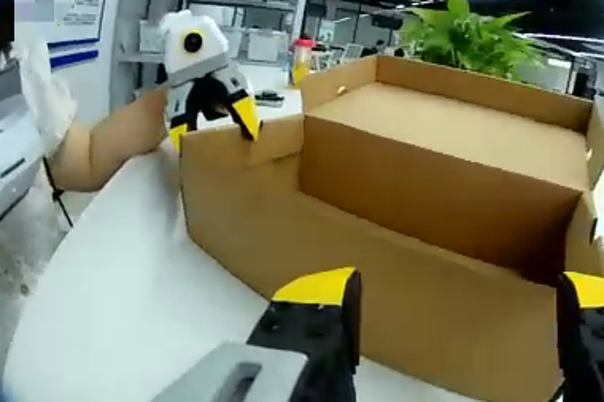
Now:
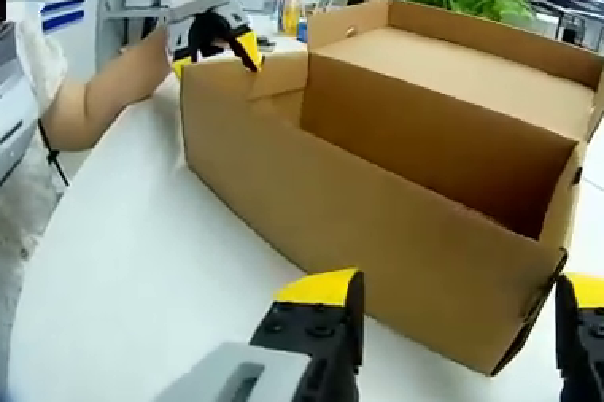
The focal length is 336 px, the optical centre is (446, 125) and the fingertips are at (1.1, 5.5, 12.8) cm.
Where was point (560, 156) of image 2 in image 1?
[566, 208]
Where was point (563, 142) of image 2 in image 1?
[567, 193]
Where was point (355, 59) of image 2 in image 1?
[346, 119]
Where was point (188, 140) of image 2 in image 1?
[187, 206]
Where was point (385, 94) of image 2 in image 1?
[378, 153]
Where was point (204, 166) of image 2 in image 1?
[204, 233]
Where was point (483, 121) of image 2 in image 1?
[481, 176]
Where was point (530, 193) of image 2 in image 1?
[540, 246]
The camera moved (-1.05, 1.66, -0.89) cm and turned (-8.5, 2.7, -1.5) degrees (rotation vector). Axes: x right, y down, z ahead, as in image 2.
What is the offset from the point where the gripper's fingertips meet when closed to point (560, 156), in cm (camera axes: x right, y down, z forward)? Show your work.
Match in image 1: (566, 208)
Lens distortion: too large to triangulate
Depth by eye ≈ 25.0 cm
Right of the camera ≈ 8.9 cm
Down from the camera ≈ 2.4 cm
Offset = (right, down, depth) − fingertips = (8.9, 2.4, 25.0) − (1.1, 5.5, 12.8) = (7.8, -3.1, 12.2) cm
Would the fingertips close on that exact spot? no
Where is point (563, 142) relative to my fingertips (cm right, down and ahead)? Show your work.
Match in image 1: (567, 193)
Lens distortion: too large to triangulate
Depth by eye ≈ 24.6 cm
Right of the camera ≈ 9.0 cm
Down from the camera ≈ 1.3 cm
Offset = (right, down, depth) − fingertips = (9.0, 1.3, 24.6) − (1.1, 5.5, 12.8) = (7.9, -4.2, 11.8) cm
Would the fingertips close on that exact spot? no
